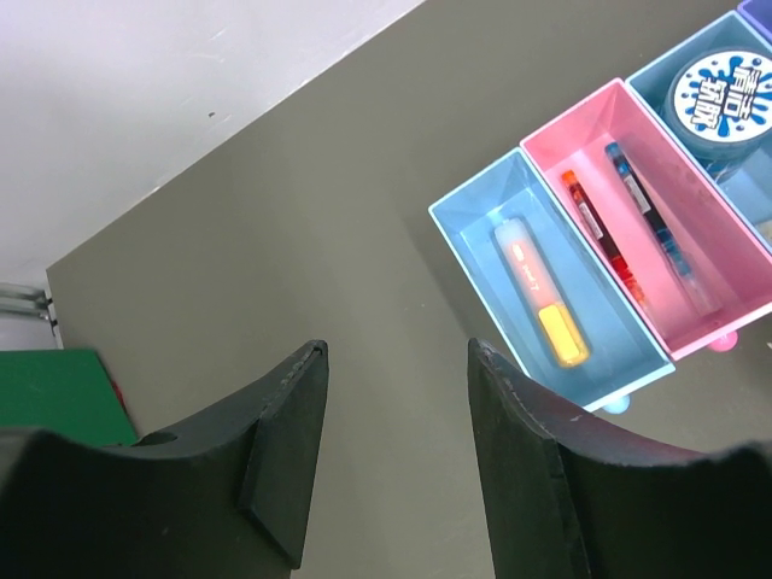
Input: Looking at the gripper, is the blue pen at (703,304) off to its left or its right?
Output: right
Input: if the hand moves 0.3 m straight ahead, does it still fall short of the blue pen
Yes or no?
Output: no
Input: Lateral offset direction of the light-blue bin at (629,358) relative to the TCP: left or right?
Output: right
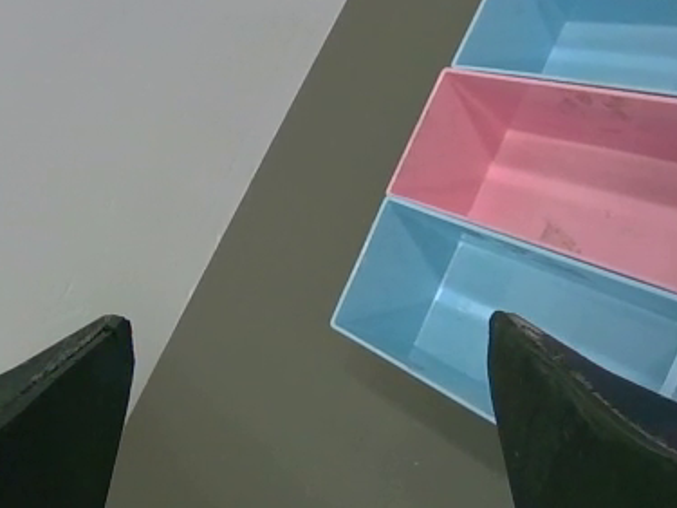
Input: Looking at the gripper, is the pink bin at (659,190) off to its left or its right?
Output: right
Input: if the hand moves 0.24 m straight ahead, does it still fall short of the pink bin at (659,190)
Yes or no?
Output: no
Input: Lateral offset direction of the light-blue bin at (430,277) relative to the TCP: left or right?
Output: right
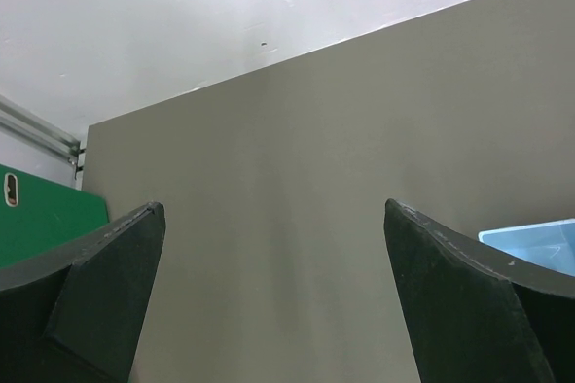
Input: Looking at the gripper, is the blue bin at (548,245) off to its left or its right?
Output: right
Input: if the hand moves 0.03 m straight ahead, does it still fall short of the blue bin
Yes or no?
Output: yes
